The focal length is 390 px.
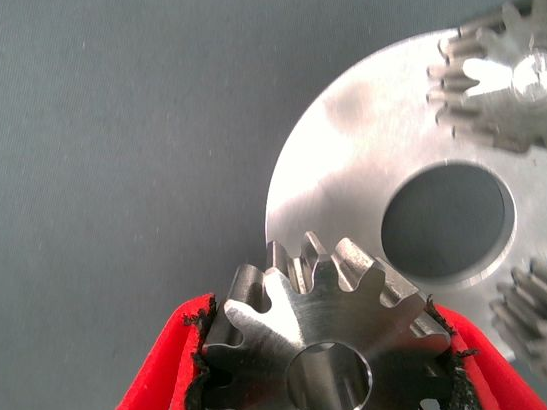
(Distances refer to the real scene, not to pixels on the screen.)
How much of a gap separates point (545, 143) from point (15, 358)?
0.223 metres

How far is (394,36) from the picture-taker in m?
0.137

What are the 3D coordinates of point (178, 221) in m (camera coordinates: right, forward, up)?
(-0.038, 0.155, -0.007)

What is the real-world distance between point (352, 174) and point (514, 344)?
0.091 m

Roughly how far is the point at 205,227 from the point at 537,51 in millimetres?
122

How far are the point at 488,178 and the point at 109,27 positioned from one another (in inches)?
5.87

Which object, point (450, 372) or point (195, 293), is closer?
point (450, 372)

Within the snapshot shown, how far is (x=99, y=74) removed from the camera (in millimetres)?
141

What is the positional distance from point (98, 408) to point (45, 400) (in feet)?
0.082

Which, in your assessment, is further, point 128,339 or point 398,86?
point 128,339

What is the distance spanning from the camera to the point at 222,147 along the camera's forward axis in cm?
14.7

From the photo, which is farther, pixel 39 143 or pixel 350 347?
pixel 39 143

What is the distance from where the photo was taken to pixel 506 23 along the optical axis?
10.6 centimetres

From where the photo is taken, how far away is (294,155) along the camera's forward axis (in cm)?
14.2

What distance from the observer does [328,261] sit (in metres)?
0.072

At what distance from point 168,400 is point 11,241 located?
12.7 cm

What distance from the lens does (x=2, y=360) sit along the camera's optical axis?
175 millimetres

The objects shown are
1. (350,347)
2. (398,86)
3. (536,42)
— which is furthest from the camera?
(398,86)

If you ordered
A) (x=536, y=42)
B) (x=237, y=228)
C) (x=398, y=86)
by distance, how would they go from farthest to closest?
(x=237, y=228)
(x=398, y=86)
(x=536, y=42)

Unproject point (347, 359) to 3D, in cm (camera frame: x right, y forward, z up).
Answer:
(1.5, 7.6, -3.1)

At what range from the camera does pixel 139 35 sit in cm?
13.8

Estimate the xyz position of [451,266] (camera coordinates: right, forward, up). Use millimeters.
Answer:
(73, 158, -25)

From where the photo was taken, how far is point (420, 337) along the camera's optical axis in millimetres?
73
